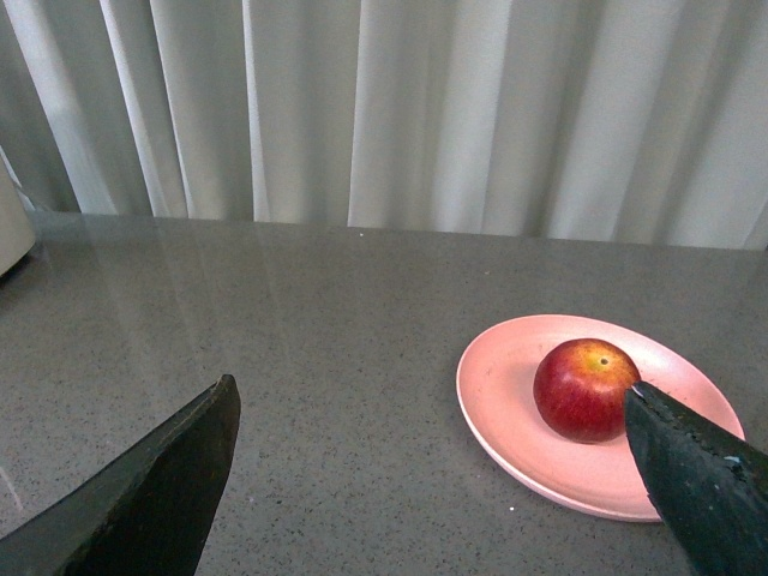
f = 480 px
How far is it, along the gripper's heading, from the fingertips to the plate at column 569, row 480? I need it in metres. 0.161 metres
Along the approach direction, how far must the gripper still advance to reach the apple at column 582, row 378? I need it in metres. 0.198 metres
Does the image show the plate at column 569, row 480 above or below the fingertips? below
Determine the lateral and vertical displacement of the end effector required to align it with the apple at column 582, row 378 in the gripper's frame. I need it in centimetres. 13.9 centimetres to the right; 16.1 centimetres down
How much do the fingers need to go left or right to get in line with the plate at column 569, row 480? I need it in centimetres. 13.1 centimetres to the right
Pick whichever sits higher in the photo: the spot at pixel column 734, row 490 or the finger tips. the finger tips
